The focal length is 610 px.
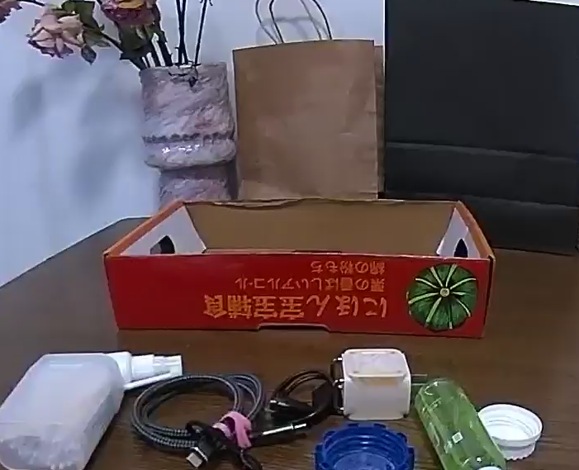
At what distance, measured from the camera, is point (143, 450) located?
0.35 metres

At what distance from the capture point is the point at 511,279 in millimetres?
647

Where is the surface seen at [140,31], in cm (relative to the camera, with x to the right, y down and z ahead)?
(-20.7, -30.1, 83.5)

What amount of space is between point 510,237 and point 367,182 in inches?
8.08

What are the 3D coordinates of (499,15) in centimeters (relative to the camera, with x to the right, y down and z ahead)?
(25.6, -28.8, 70.9)

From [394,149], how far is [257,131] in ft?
0.69

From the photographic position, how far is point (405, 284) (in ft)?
1.61

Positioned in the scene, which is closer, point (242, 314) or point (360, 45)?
point (242, 314)

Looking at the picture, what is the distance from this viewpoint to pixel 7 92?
3.405ft

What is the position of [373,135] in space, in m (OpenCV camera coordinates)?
(0.114, -0.140, 0.834)

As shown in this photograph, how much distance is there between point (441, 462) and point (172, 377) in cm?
19.7

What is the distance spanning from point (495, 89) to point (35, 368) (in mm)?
615

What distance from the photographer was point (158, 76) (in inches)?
32.45

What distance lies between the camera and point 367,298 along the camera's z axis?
1.639 ft

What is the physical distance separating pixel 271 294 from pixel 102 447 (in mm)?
201

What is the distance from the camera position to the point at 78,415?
0.34 m

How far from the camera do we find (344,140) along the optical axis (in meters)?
0.84

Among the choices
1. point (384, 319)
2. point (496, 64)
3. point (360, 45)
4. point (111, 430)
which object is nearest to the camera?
point (111, 430)

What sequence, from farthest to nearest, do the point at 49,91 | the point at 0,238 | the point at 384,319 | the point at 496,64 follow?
the point at 0,238 → the point at 49,91 → the point at 496,64 → the point at 384,319

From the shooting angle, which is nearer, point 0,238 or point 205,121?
point 205,121

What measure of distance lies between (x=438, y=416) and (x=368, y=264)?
17.5 centimetres

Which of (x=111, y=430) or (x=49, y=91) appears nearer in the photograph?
(x=111, y=430)

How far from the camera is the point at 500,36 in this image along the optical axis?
0.71m
